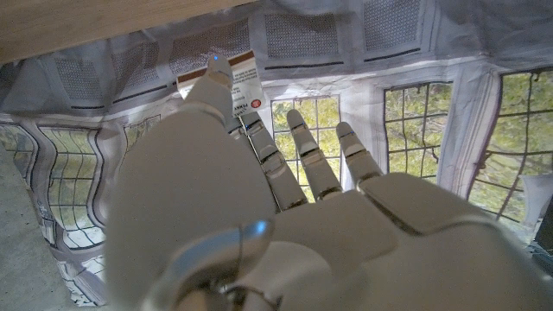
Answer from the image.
(1) What's the camera depth reading for the surface at (x=458, y=129)? Reply in plain English.
Solution: It's roughly 46.2 cm from the lens.
(2) Please tell me the depth of the surface at (x=292, y=165) as seen from the camera. Reply in plain English.
Solution: I'd estimate 48.4 cm.
(3) Estimate the distance from the camera to the surface at (x=297, y=106). Reply in plain English.
Solution: I'd estimate 45.4 cm.
